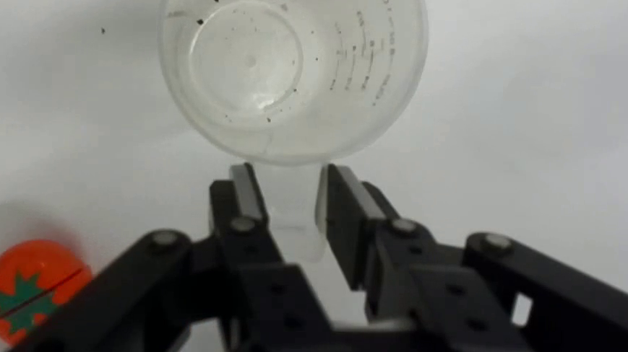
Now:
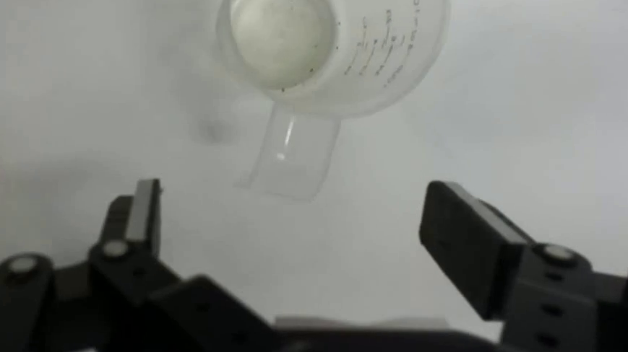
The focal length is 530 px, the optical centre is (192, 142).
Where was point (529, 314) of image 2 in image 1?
on the gripper
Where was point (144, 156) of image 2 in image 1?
hidden
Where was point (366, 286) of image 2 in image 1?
hidden
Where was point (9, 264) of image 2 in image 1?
on the gripper
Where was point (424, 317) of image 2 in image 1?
hidden
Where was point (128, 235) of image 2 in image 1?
on the gripper
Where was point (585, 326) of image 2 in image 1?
on the gripper
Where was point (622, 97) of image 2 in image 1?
out of view
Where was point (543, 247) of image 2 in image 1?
on the gripper
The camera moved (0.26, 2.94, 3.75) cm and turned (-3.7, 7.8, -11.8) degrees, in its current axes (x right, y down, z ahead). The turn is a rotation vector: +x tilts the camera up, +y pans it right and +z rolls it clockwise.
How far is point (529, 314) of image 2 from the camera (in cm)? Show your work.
In image 1: it moves with the camera, so can't triangulate
Depth by eye: about 9.3 cm
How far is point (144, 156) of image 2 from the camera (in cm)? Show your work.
In image 1: hidden, so can't triangulate
Depth by eye: about 29.2 cm
